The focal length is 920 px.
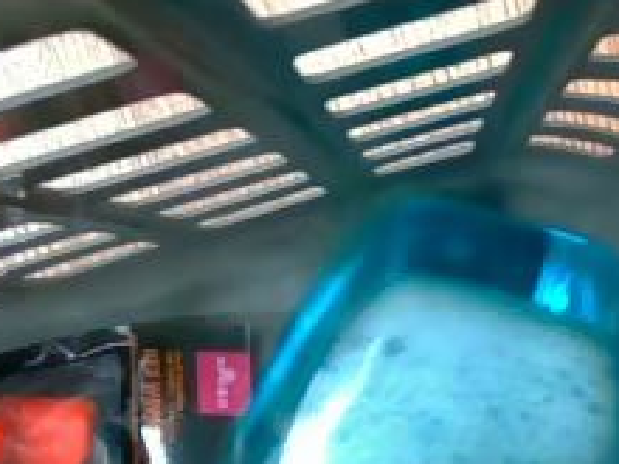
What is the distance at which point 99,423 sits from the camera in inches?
8.07

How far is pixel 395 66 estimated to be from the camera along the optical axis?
0.097 meters

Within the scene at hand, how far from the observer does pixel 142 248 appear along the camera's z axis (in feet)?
0.614

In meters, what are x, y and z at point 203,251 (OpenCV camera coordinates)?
(-0.021, 0.004, 0.195)

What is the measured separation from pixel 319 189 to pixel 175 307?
49mm

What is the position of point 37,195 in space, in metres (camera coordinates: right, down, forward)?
(-0.035, -0.005, 0.124)

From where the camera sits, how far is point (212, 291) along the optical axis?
7.96 inches

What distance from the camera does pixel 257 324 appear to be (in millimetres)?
200

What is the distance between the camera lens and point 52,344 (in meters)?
0.207

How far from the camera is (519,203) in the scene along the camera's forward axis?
0.635 ft

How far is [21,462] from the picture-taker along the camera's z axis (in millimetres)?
199

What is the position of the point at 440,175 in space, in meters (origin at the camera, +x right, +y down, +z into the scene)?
(0.027, -0.012, 0.185)

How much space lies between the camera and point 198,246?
0.192 meters
